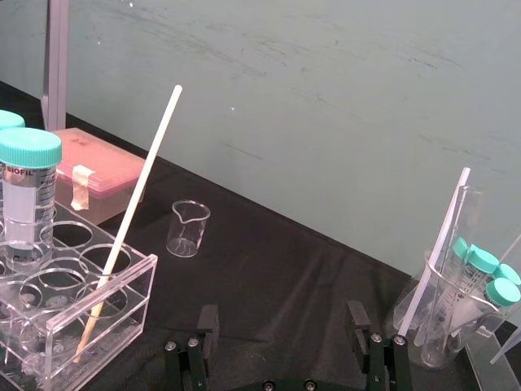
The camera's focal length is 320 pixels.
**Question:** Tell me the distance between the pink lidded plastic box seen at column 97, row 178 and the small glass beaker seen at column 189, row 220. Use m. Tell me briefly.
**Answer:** About 0.100 metres, straight-line.

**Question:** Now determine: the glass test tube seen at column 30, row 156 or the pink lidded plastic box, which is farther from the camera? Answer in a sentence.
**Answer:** I think the pink lidded plastic box.

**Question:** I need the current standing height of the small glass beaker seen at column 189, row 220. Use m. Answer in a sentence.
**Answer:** I'd say 0.052 metres.

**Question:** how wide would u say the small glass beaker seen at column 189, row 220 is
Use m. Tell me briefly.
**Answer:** 0.033 metres or so.

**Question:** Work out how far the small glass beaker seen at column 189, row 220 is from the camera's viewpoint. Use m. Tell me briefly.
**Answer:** About 0.349 metres from the camera.

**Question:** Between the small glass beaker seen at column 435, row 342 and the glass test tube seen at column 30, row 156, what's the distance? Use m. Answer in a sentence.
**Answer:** That's roughly 0.369 metres.

